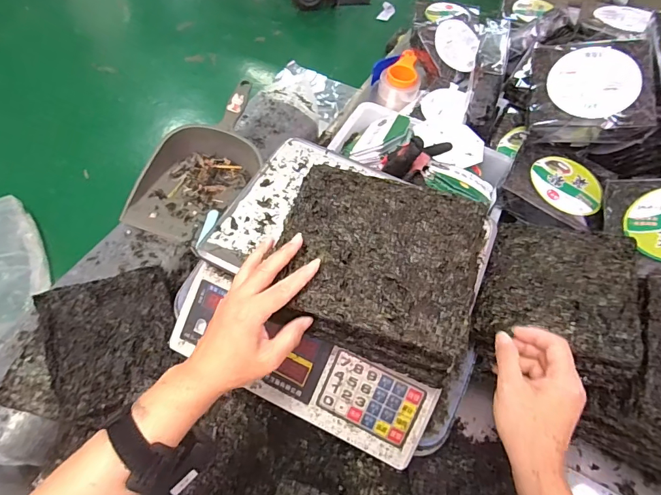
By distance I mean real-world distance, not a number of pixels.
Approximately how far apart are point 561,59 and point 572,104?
107 mm

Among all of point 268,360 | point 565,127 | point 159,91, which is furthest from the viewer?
point 159,91

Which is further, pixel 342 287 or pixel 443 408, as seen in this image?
pixel 443 408

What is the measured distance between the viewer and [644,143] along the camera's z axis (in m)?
0.810

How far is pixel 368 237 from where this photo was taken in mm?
415

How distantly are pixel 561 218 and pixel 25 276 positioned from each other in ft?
5.470

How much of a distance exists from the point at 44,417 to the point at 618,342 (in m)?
0.756

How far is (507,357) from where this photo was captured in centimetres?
36.2

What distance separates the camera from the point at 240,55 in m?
2.391

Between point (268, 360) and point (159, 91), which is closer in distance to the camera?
point (268, 360)

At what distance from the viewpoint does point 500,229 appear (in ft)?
2.028

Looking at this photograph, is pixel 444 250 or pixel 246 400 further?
pixel 246 400

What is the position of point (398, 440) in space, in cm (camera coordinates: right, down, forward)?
(7.8, 22.0, 46.8)

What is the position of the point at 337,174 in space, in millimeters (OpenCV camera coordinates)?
(8, -84, 460)

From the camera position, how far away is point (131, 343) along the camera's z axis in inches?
25.15

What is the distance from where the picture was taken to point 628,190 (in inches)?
26.99

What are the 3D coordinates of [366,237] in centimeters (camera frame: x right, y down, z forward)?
(3.7, -1.1, 41.5)

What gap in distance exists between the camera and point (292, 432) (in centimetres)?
63.3

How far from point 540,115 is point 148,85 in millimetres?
2090

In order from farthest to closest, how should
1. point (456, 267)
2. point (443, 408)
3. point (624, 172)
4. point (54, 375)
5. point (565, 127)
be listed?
point (624, 172)
point (565, 127)
point (54, 375)
point (443, 408)
point (456, 267)

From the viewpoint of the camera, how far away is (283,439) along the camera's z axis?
0.619 m

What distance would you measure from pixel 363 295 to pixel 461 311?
9.2cm

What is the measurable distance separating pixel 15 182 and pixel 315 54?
1.806 meters
